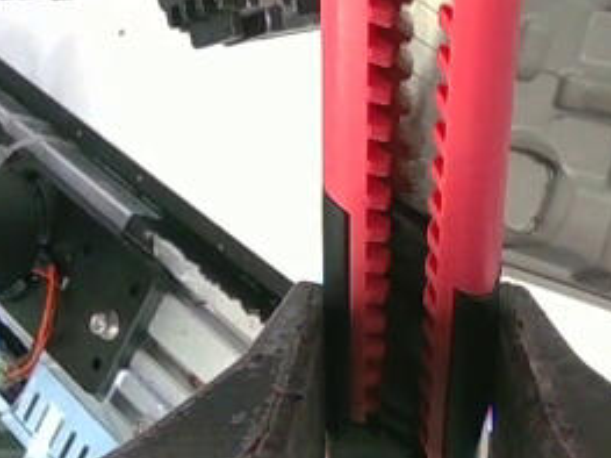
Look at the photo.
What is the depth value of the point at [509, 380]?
about 10.5 centimeters

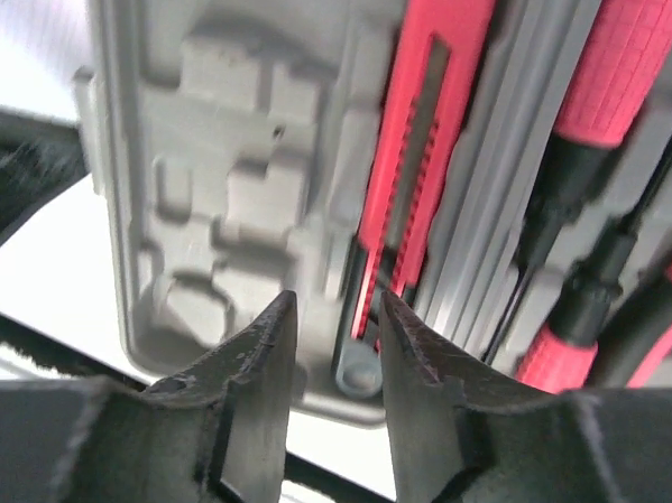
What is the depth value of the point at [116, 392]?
about 3.7 centimeters

